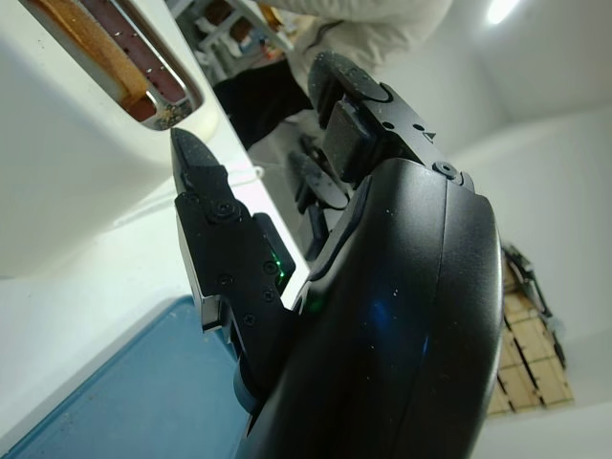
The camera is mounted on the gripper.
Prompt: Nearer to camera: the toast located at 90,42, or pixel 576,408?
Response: the toast located at 90,42

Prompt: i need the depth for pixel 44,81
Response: 10.4 centimeters

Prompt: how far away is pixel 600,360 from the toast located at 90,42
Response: 336.1 centimeters

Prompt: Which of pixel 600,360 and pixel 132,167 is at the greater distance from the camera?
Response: pixel 600,360

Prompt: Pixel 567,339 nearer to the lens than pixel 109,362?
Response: nope

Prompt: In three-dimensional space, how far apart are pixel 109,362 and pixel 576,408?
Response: 321.2 centimeters

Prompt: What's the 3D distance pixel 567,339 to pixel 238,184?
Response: 316.2 centimeters

